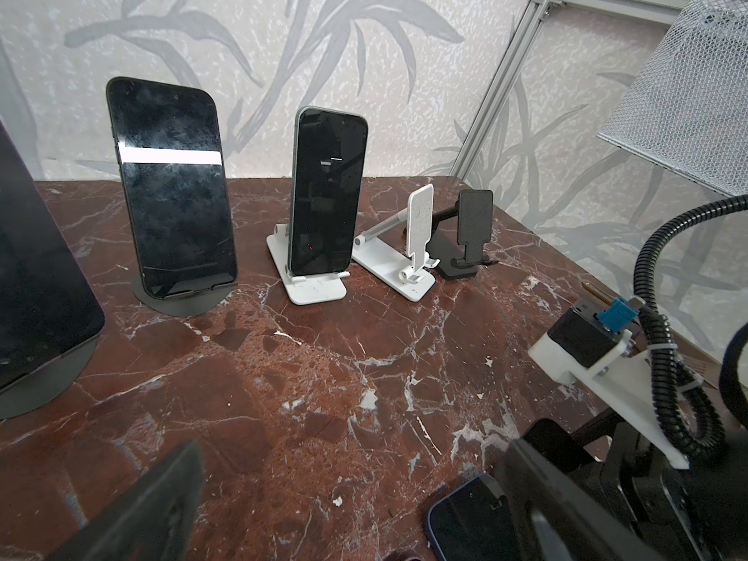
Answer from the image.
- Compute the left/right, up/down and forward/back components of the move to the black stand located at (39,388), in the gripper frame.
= left: 20.8 centimetres / down: 6.6 centimetres / forward: 9.2 centimetres
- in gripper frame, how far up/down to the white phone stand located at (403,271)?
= down: 7.6 centimetres
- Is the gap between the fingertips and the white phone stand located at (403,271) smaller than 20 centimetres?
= no
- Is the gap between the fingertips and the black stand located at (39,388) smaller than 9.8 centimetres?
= no
